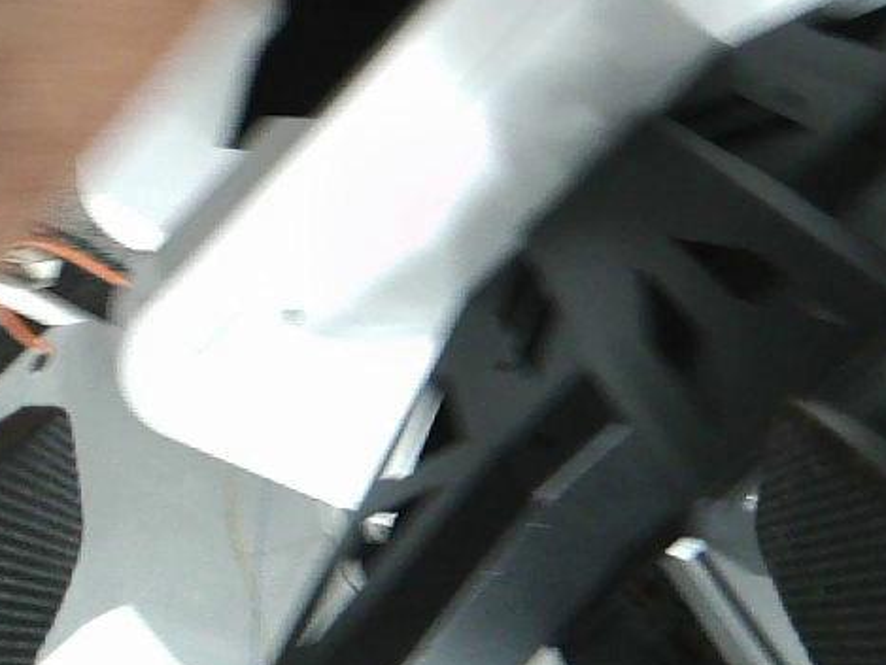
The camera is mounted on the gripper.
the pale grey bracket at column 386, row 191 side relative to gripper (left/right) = Left.
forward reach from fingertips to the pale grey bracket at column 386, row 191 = 0.319 meters.
